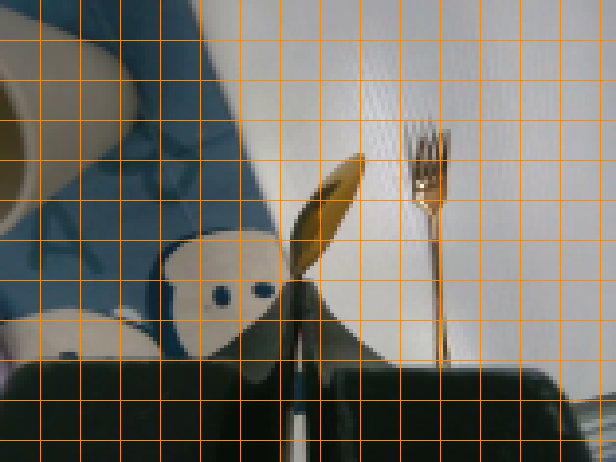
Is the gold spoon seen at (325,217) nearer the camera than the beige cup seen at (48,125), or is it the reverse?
The beige cup.
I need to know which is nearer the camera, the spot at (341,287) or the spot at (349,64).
The spot at (349,64).
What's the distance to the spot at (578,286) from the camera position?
0.299 meters.
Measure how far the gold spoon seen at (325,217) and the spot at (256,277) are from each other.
0.133 meters.
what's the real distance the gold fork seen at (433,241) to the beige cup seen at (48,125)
0.237 meters.
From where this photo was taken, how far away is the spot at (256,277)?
0.278 meters.
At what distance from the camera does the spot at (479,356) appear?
0.323 meters.
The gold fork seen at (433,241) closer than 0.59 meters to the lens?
Yes.
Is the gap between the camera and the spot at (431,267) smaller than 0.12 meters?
No.
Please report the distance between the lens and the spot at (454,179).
0.259 meters.
